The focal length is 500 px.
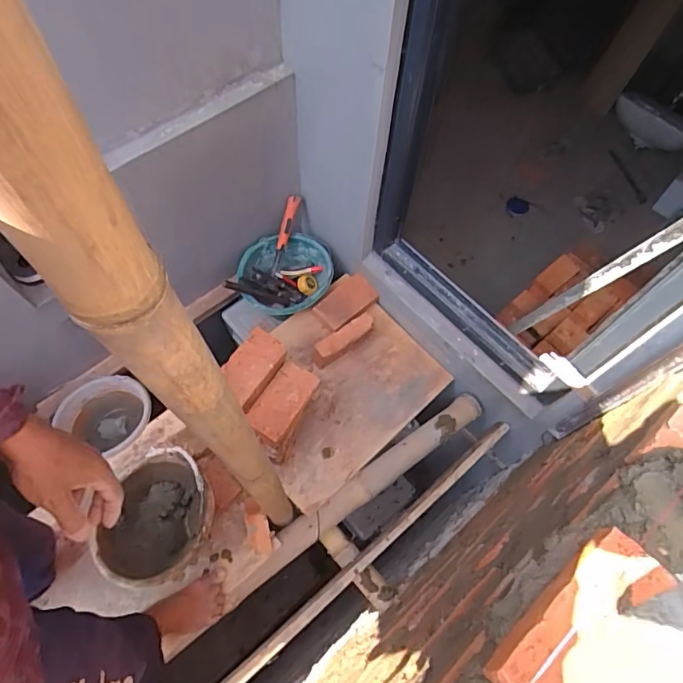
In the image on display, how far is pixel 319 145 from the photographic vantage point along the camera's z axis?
54.11 inches

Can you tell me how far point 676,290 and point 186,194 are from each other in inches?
42.76

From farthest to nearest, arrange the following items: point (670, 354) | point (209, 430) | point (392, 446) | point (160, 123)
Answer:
point (392, 446), point (160, 123), point (670, 354), point (209, 430)

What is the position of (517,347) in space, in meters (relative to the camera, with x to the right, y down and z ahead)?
(0.463, 0.015, 1.309)

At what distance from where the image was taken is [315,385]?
46.94 inches

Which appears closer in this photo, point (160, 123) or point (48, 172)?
point (48, 172)

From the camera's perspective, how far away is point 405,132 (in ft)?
3.720

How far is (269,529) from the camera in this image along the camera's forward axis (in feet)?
3.795

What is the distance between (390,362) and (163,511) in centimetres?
71.5

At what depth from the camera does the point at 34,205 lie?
19.1 cm

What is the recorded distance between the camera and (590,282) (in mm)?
1183

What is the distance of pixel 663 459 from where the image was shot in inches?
22.68

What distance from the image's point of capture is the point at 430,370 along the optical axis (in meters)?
1.445

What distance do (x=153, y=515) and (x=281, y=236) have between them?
827mm

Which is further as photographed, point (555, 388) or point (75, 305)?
point (555, 388)

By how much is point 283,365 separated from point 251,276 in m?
0.374

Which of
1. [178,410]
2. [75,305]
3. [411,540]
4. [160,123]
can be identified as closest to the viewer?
[75,305]

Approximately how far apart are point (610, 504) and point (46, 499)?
0.575m

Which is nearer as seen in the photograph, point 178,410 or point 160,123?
point 178,410

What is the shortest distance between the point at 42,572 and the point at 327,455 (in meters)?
0.661

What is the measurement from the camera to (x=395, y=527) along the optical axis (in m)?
1.233

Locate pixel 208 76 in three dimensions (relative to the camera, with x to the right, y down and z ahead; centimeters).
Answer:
(-28.7, -57.2, 107.3)

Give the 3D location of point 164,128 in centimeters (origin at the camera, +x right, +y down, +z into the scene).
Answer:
(-36.0, -43.4, 101.2)
